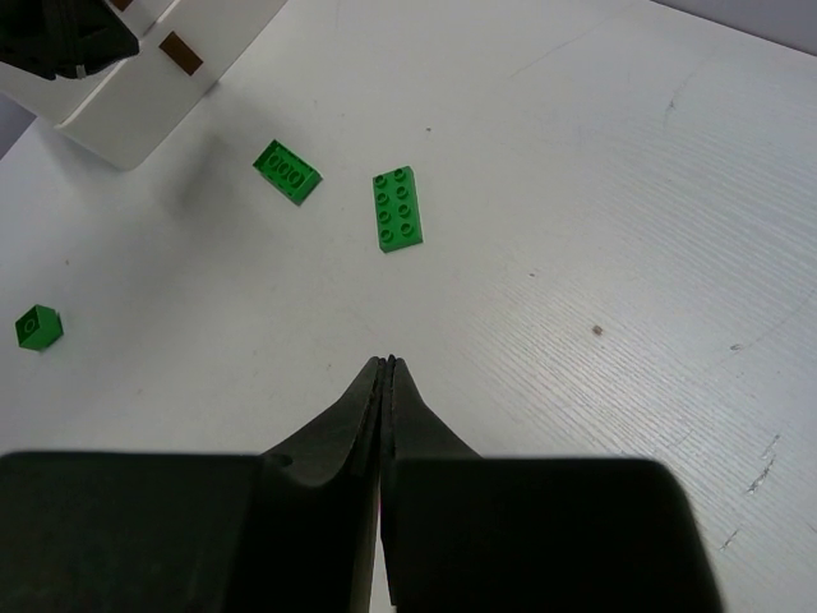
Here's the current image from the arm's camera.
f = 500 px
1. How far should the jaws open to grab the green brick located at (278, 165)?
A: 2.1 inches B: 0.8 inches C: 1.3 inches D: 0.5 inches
C
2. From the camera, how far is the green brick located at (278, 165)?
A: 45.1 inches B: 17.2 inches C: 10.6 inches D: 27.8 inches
B
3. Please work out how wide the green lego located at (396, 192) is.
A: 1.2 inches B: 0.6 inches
A
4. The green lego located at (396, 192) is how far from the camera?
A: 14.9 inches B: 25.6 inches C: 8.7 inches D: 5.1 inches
A
